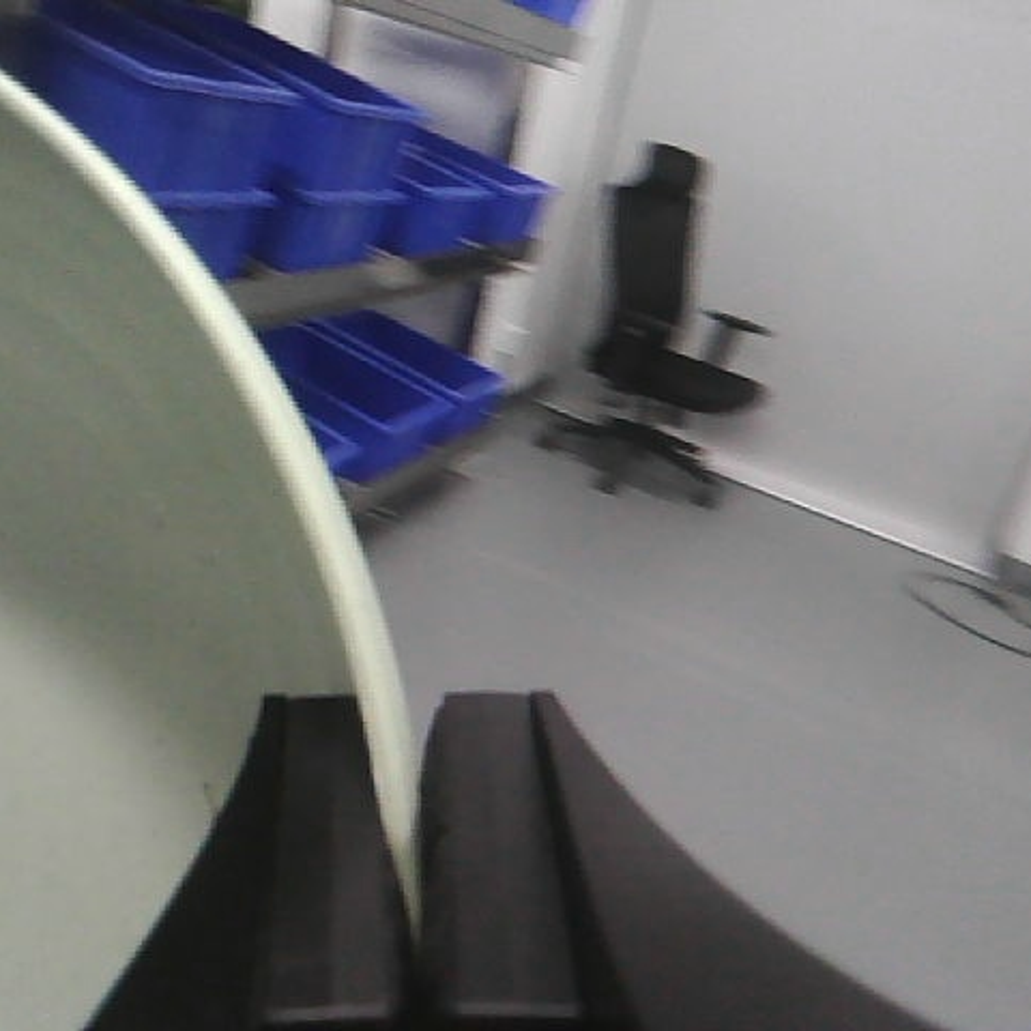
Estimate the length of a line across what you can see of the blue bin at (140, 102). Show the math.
True size ~ 33.3 cm
Endpoints: (40, 55), (267, 162)
Size in the image = sqrt((267 - 40)**2 + (162 - 55)**2) = 251 px
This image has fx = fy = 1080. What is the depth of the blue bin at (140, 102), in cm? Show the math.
Depth = focal length * true size / size in the image = 1080 * 33.3 / 251 = 143.3 cm
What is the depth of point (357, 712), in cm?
10.2
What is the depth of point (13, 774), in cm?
15.0
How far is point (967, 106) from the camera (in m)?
2.770
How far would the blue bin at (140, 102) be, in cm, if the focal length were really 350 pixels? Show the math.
Depth = focal length * true size / size in the image = 350 * 33.3 / 251 = 46.4 cm
